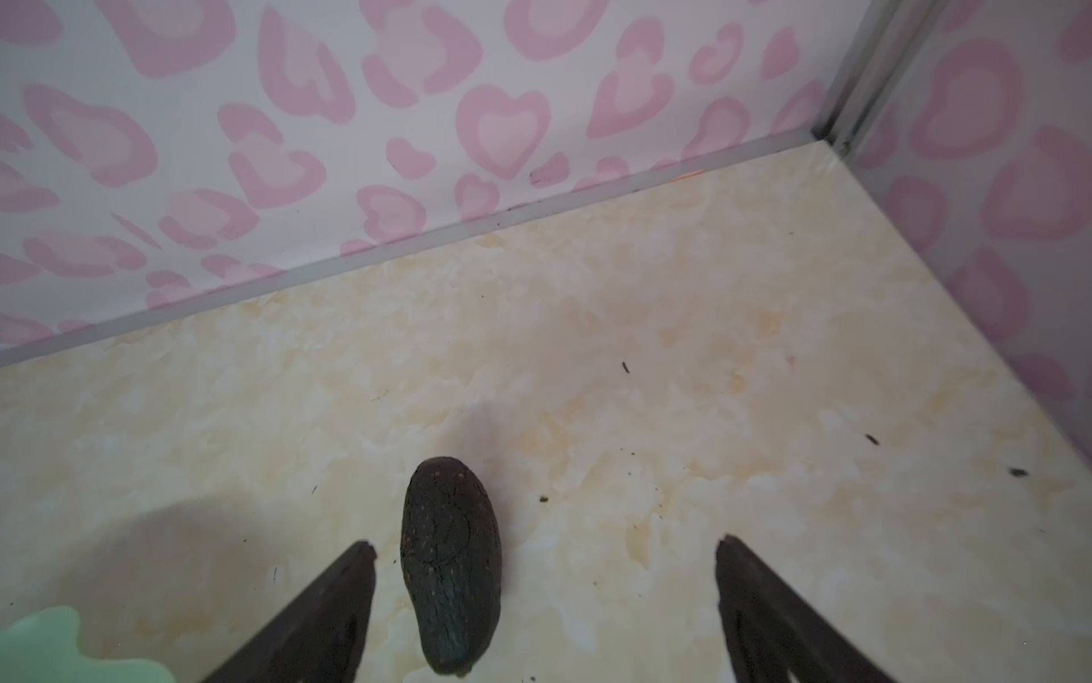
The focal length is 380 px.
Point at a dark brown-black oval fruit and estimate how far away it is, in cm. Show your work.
Position in the image: (449, 520)
Opposite edges: (401, 566), (500, 566)
Size in pixels = 500 - 401 = 99 px
Real size: about 4.9 cm
Distance = focal length * real size / size in pixels = 380 * 4.9 / 99 = 18.8 cm
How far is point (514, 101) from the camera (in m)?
0.285
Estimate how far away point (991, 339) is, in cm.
28.9
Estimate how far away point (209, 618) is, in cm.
22.9
